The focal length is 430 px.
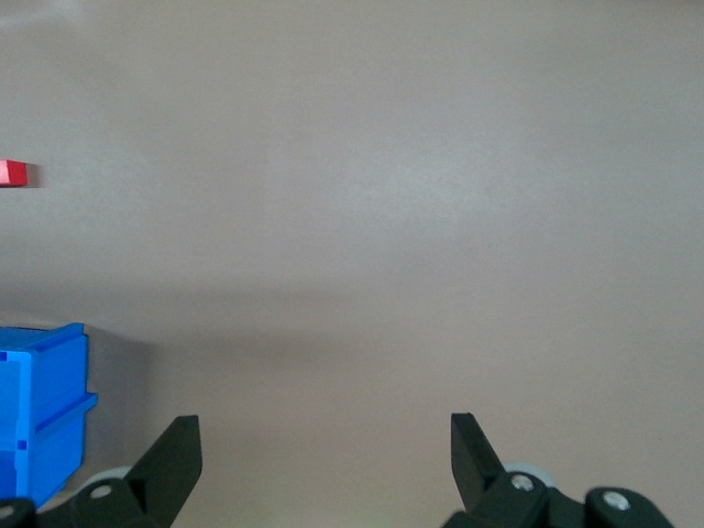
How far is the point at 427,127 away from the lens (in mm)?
654

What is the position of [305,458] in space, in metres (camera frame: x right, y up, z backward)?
(-0.083, -0.322, -0.708)

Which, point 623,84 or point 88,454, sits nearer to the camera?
point 623,84

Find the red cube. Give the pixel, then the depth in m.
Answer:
[13,172], 0.639 m

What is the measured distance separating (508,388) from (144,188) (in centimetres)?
66.7

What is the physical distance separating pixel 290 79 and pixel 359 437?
22.89 inches

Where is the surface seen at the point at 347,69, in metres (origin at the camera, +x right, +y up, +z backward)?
(-0.012, 0.299, -0.647)

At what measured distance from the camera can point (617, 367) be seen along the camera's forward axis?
689 millimetres

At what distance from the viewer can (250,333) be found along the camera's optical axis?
0.688 metres

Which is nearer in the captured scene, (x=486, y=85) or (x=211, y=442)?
(x=486, y=85)

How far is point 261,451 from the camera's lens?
2.322ft

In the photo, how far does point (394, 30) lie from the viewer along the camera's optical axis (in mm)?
641

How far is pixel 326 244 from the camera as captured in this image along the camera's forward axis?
2.210 feet

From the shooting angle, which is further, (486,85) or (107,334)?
(107,334)

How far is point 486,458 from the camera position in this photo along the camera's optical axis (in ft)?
0.382

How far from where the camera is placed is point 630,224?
2.187 feet

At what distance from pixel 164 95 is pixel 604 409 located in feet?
2.844

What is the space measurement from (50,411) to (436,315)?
23.03 inches
